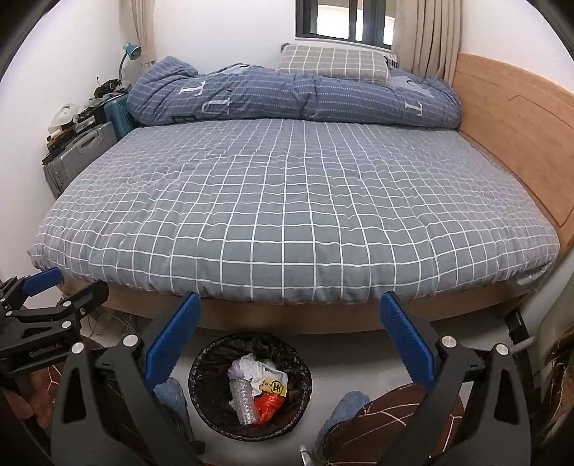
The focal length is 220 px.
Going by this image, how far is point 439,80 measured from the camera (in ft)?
3.10

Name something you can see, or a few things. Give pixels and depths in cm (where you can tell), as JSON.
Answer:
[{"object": "red wrapper", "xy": [267, 407], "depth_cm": 45.3}, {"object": "clear ribbed bottle", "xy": [246, 402]}]

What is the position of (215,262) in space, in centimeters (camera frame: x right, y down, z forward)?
(-12.4, 4.7, 33.8)

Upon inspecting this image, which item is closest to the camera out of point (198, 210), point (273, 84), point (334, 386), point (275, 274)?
point (275, 274)

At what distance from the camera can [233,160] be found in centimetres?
58.3

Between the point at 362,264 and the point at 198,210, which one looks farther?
the point at 198,210

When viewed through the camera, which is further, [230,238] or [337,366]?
[337,366]

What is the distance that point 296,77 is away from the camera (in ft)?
2.74

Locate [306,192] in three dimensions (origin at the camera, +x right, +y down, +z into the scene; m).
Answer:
(0.031, -0.087, 0.466)

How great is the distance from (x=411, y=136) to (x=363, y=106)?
271 millimetres

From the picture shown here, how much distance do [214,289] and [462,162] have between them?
99.1 cm

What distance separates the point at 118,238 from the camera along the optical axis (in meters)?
0.36

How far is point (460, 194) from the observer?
1.600 feet

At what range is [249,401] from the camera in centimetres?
45.9

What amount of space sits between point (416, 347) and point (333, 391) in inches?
27.92

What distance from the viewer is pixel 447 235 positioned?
368 millimetres

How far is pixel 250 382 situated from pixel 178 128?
1.11 meters

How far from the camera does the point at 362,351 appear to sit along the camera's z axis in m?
0.68
